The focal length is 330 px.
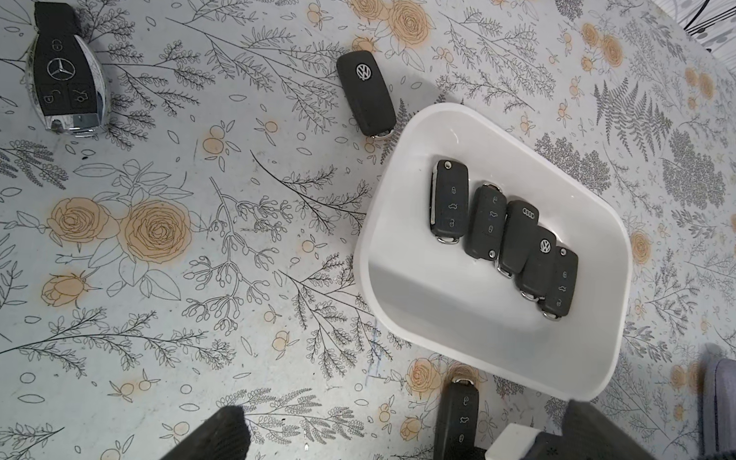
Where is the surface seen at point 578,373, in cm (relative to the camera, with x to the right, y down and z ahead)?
(18.7, 11.8, 27.4)

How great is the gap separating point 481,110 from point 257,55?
0.688ft

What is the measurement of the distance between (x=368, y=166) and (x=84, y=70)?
18.9 cm

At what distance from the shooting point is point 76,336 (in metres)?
0.217

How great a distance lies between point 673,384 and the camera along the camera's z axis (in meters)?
0.380

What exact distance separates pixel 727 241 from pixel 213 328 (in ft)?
2.246

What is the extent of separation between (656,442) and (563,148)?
346 mm

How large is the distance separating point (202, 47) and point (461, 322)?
291mm

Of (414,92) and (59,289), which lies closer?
(59,289)

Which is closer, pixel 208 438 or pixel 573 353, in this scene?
pixel 208 438

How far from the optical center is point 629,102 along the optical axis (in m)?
0.403

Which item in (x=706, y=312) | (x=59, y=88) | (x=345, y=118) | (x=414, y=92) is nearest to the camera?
(x=59, y=88)

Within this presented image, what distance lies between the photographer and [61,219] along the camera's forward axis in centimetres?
22.1

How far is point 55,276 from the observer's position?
8.55 inches

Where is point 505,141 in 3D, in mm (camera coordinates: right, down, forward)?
(110, -66, 253)

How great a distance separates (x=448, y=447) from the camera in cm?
26.2

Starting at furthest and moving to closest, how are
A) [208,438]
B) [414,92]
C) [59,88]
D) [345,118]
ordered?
[414,92] → [345,118] → [59,88] → [208,438]

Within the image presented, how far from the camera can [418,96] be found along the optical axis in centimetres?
30.6

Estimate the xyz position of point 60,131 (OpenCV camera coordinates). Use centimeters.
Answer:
(-18.2, -5.6, 21.7)

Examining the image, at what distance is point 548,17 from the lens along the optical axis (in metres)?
0.369

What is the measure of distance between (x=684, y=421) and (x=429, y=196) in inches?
17.24

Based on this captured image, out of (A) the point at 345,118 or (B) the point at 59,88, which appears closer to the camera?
(B) the point at 59,88

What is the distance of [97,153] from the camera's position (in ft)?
0.751
